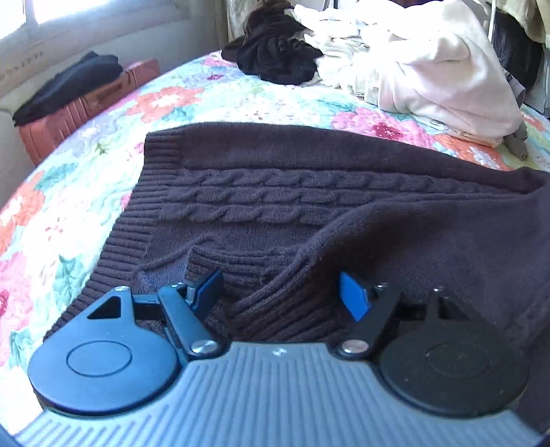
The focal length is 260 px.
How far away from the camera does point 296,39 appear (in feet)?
1.734

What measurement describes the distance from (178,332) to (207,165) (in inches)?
8.88

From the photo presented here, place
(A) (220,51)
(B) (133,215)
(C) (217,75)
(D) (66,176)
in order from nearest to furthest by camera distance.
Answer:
1. (B) (133,215)
2. (D) (66,176)
3. (C) (217,75)
4. (A) (220,51)

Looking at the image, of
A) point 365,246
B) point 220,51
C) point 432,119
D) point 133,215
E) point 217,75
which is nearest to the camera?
point 365,246

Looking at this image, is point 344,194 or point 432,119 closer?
point 344,194

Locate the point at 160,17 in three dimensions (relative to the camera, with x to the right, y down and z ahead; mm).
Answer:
(-538, -894, 823)

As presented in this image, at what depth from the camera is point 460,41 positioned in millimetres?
195

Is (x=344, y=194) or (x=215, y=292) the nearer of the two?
(x=215, y=292)

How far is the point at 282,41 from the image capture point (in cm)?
50.8

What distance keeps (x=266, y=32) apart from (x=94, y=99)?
0.453m

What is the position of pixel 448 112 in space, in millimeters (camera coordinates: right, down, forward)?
(269, -158, 317)

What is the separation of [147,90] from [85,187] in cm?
34.4

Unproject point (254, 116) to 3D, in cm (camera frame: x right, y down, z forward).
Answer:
(-3.6, -14.5, 36.4)

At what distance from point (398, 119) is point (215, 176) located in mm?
310

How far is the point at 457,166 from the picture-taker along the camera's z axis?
0.235 m

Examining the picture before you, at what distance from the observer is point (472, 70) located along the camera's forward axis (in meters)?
0.217

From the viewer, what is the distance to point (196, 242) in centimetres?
20.3

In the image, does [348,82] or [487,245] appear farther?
[348,82]

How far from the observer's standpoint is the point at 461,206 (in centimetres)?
19.5

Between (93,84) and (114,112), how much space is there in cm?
15.6

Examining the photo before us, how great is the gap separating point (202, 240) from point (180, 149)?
4.92 inches

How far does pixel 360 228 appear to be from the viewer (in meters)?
0.160

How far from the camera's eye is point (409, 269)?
0.160m
